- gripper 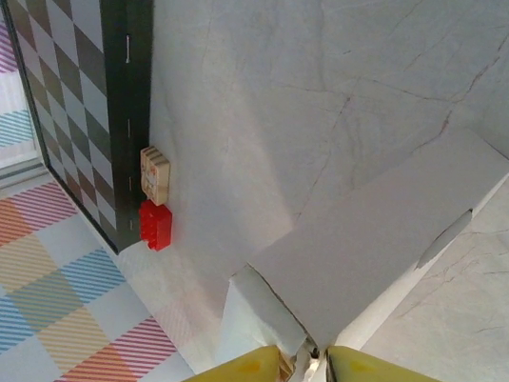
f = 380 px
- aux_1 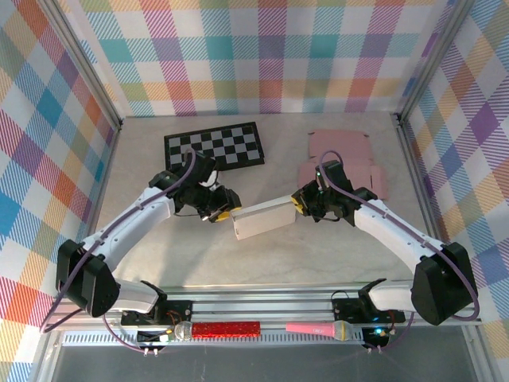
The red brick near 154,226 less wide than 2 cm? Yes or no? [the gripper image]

no

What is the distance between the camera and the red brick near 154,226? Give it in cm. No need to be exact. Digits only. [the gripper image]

42

